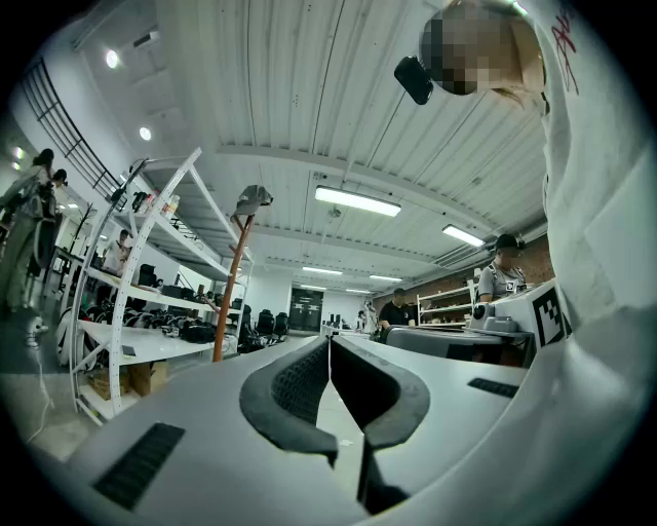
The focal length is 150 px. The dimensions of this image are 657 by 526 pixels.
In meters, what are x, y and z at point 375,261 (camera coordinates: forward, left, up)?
(4.419, -1.353, 0.026)

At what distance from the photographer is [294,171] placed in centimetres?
194.3

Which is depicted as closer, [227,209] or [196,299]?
[196,299]

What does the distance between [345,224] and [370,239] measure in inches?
32.31

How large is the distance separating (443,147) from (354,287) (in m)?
4.366

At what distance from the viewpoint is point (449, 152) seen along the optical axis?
134.7 centimetres

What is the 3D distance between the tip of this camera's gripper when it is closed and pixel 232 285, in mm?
650

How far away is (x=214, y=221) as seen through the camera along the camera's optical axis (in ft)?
4.443

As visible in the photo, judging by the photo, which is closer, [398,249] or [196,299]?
[196,299]

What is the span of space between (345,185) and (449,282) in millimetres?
4380

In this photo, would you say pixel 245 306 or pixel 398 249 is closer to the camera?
pixel 245 306

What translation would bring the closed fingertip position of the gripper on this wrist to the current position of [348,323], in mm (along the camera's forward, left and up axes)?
(4912, -657, -2006)

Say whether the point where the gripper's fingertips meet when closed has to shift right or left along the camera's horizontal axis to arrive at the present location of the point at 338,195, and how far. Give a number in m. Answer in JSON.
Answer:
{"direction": "right", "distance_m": 0.109}

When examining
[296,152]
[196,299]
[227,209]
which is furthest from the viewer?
[227,209]

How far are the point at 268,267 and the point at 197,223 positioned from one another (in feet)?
12.154

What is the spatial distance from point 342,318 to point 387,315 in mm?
2958

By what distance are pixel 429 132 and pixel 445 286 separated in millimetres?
4493

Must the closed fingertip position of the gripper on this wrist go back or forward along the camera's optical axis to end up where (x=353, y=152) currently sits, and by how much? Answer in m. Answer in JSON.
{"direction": "forward", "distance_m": 1.432}

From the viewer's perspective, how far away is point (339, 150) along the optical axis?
1622 millimetres

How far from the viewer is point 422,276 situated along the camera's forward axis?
15.977ft

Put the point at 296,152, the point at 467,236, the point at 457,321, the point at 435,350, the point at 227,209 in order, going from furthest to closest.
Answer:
the point at 457,321
the point at 227,209
the point at 467,236
the point at 296,152
the point at 435,350

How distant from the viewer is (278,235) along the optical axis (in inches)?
132.07

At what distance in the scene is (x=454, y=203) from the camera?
2.017 meters

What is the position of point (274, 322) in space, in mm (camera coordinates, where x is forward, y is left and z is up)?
(4925, 1844, -2035)

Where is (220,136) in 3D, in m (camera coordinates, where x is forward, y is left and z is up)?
(1.367, 1.348, 1.570)

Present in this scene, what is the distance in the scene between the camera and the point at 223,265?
2397mm

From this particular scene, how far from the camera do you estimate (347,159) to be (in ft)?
5.642
